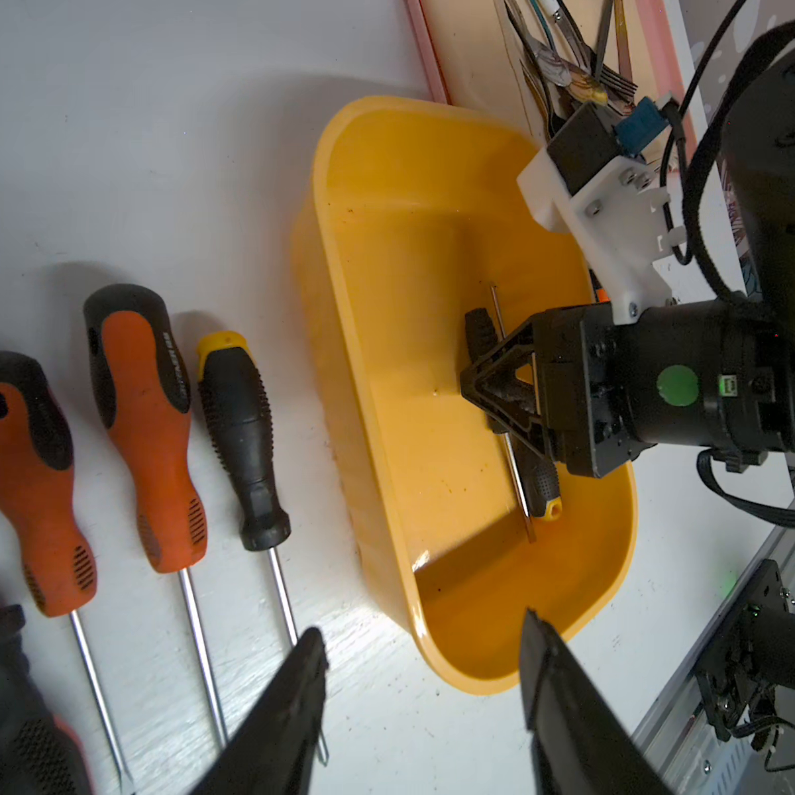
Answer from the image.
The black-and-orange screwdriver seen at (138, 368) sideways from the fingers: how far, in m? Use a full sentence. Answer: The TCP must translate sideways to align with the black-and-orange screwdriver seen at (138, 368), by 0.100 m left.
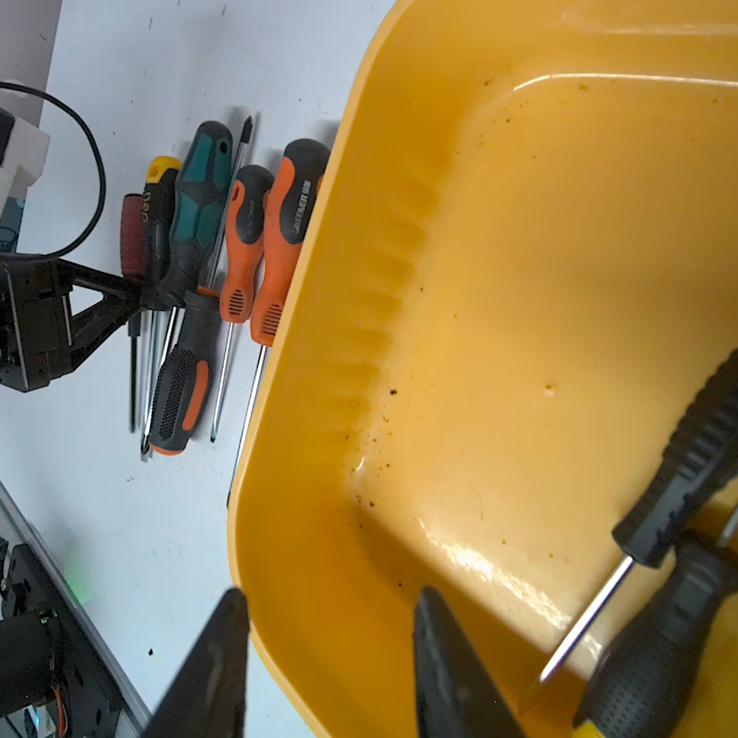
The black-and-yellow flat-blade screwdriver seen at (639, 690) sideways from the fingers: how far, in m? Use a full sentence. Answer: The TCP must translate sideways to align with the black-and-yellow flat-blade screwdriver seen at (639, 690), by 0.090 m right.
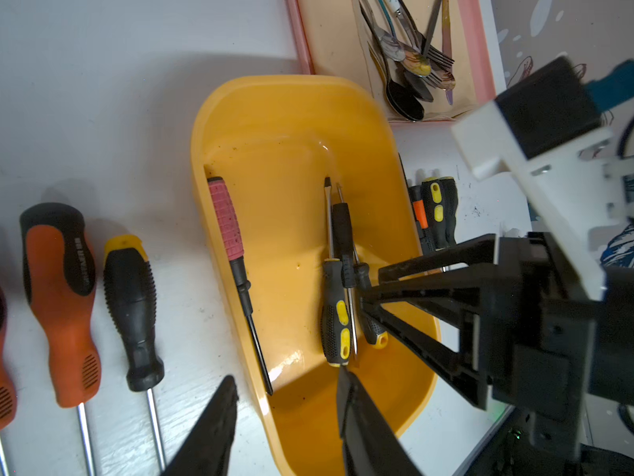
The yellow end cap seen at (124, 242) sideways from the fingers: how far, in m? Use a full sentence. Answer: The TCP must translate sideways to align with the yellow end cap seen at (124, 242), by 0.095 m left.
